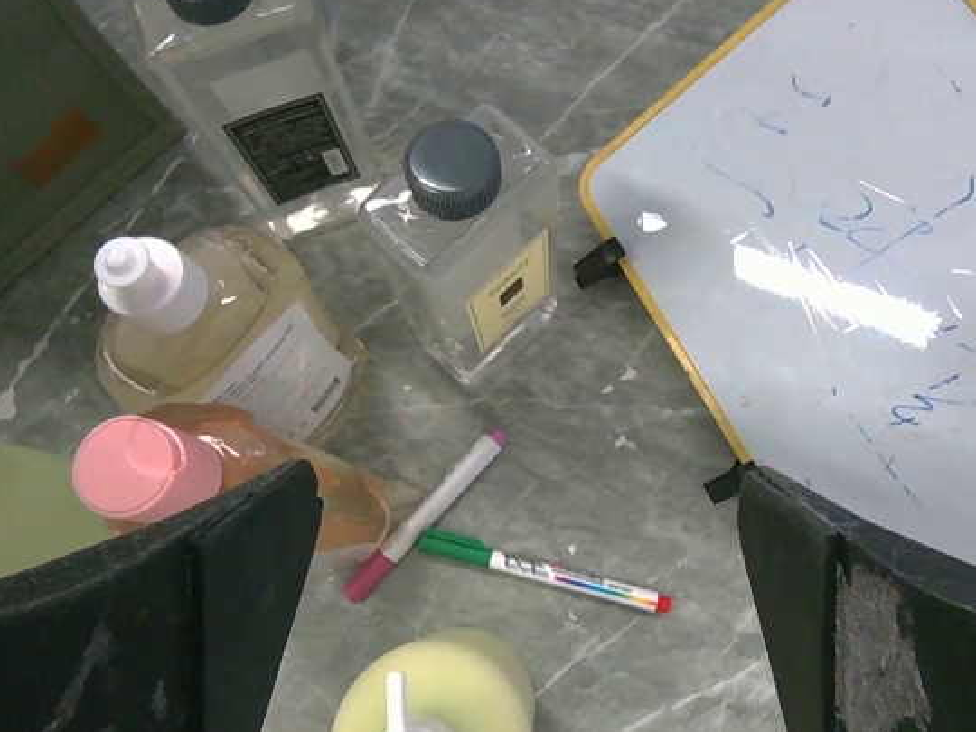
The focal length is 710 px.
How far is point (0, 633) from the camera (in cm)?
6.0
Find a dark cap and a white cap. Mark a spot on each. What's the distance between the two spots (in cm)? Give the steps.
Dark cap: at (452, 165), depth: about 25.8 cm
White cap: at (147, 279), depth: about 23.6 cm
Offset in the image plane: about 10.9 cm
Depth offset = 25.8 - 23.6 = 2.2 cm
Total distance = sqrt(offset in the image plane^2 + depth offset^2) = sqrt(10.9^2 + 2.2^2) = 11.1 cm
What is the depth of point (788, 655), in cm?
12.1
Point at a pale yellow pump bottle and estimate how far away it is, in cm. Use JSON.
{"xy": [436, 722], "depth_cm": 24.6}
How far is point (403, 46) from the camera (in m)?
0.485
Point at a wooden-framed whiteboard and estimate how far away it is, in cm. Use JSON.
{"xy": [861, 214], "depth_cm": 35.2}
